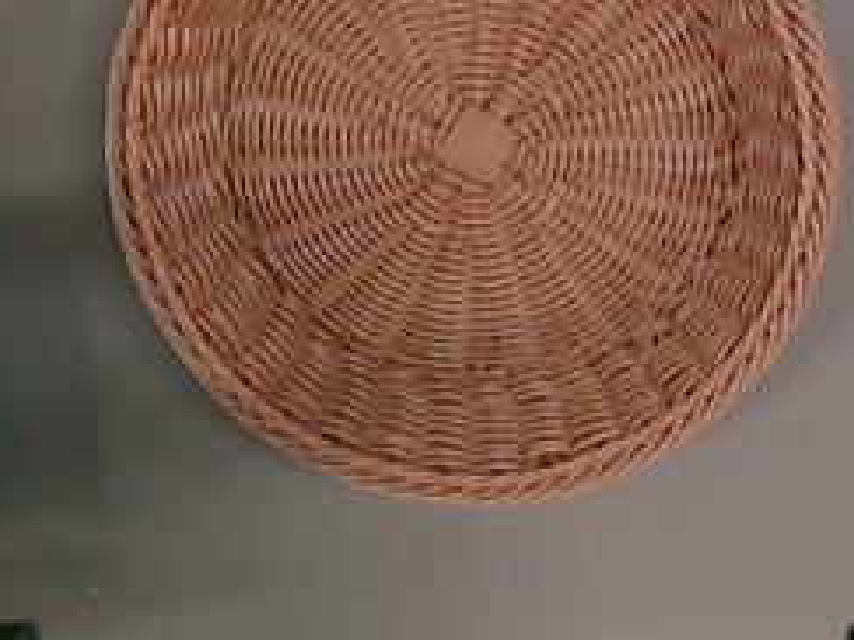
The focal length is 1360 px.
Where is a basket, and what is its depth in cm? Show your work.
Location: (481, 127)
Edge pixels: (110, 145), (838, 145)
Span in pixels = 838 − 110 = 728 px
Actual span ≈ 29.2 cm
Depth = focal length × actual span / span in pixels = 1360 × 29.2 / 728 = 54.5 cm
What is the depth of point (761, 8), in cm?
53.2
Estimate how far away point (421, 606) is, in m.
0.655
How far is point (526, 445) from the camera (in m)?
0.589
